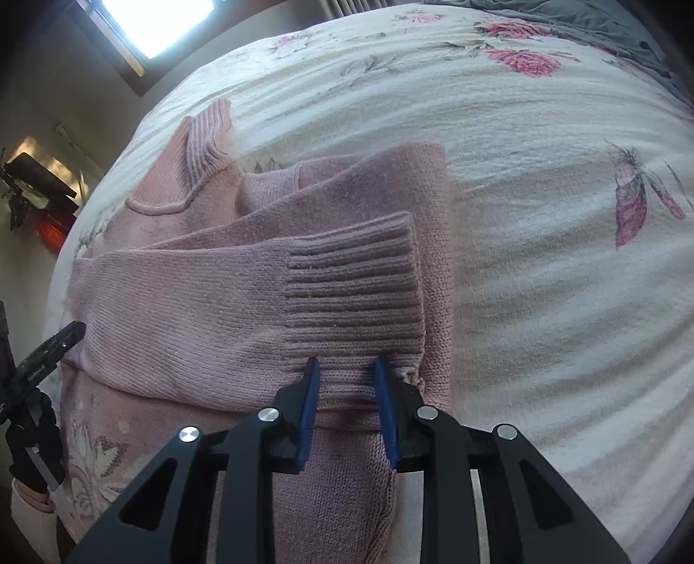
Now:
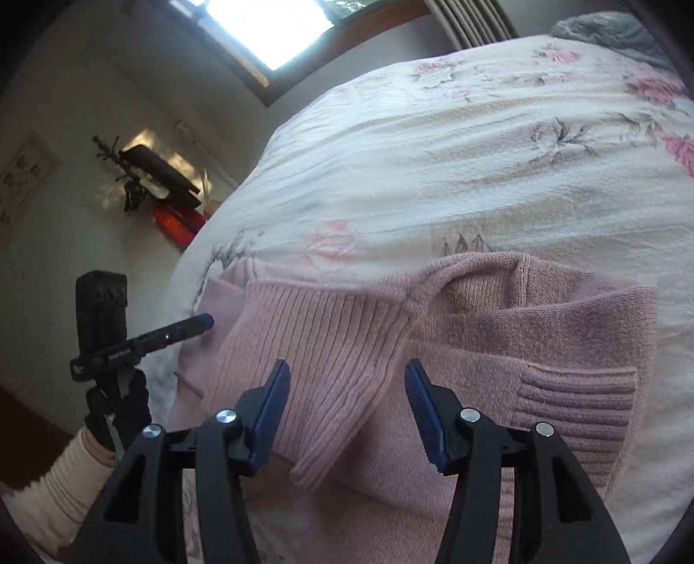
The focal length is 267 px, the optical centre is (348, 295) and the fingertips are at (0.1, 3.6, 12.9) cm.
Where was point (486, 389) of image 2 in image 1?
[260, 271]
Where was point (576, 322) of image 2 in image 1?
[339, 190]
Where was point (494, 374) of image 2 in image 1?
[266, 255]
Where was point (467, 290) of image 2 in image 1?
[250, 199]
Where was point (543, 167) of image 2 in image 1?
[341, 90]
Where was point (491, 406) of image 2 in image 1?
[267, 285]
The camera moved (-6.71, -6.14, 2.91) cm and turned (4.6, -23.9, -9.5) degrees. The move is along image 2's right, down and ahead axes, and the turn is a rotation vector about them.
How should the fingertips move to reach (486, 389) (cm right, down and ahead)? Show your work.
In image 1: (260, 271)
Lens distortion: too large to triangulate
Depth ≈ 13.8 cm
Right of the camera ≈ 8.3 cm
Down from the camera ≈ 5.7 cm
From the fingertips = (right, down, depth) − fingertips = (8.3, 5.7, 13.8) − (0.1, 3.6, 12.9) = (8.2, 2.1, 0.9) cm
Between the fingers? no
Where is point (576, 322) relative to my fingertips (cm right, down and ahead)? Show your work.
In image 1: (339, 190)
Lens distortion: too large to triangulate
Depth ≈ 11.2 cm
Right of the camera ≈ 13.3 cm
Down from the camera ≈ 1.6 cm
From the fingertips = (right, down, depth) − fingertips = (13.3, 1.6, 11.2) − (0.1, 3.6, 12.9) = (13.2, -2.0, -1.7) cm
Between the fingers? no
